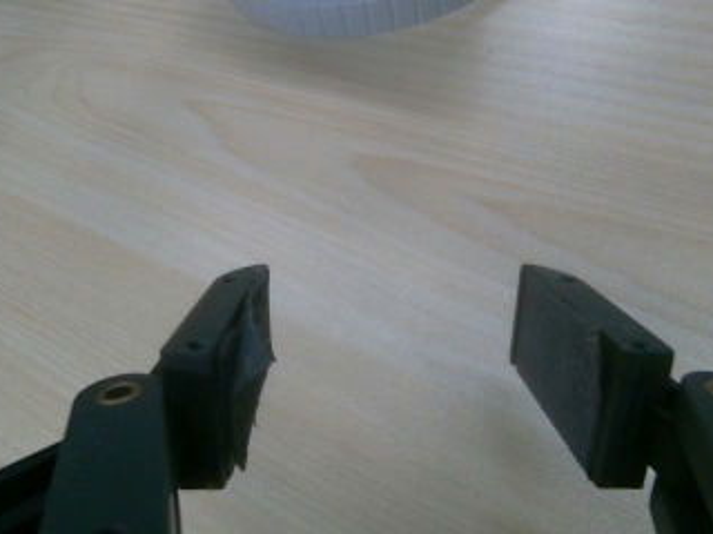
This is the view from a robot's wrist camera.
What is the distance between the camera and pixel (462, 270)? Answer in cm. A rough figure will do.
It's 15 cm away.
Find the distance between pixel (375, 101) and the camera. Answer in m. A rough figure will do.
0.19 m or so.
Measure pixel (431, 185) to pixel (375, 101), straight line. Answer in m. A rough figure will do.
My estimate is 0.05 m.
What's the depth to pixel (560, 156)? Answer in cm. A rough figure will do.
Maybe 16 cm.
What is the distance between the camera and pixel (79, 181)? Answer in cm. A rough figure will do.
Its depth is about 20 cm.
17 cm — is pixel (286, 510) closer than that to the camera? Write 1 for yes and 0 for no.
1
